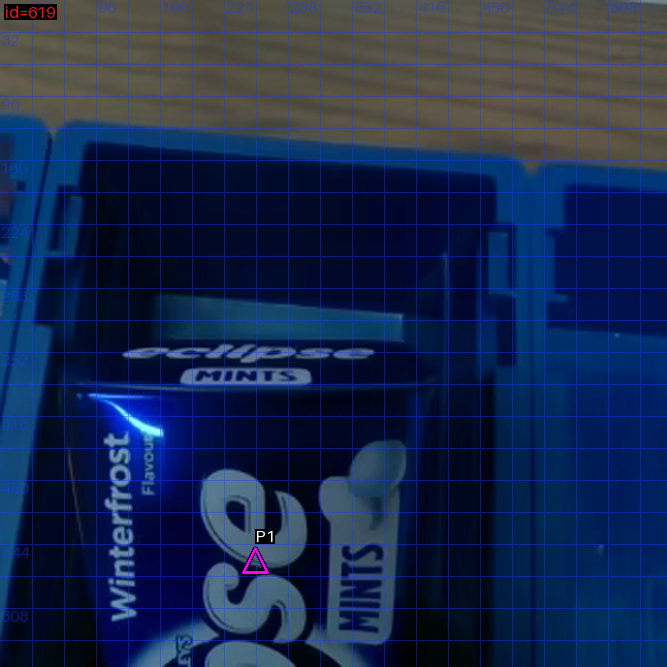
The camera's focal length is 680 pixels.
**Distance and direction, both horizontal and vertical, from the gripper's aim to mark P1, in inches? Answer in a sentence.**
To center mark P1 on the tool axis, the gripper moves 0.0in to the left and 1.1in up.

